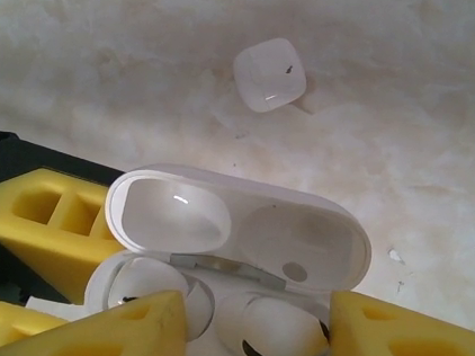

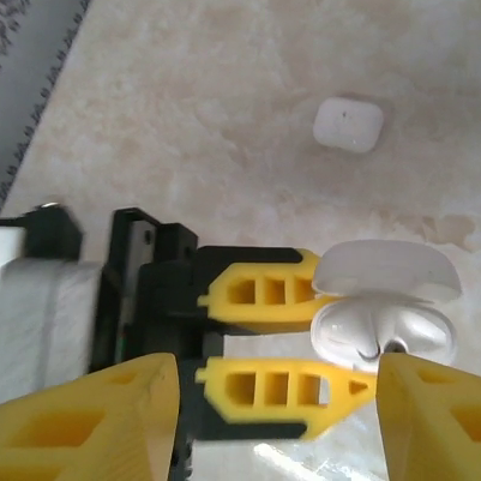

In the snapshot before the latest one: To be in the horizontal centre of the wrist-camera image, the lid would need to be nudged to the right.
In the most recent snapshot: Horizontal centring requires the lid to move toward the left.
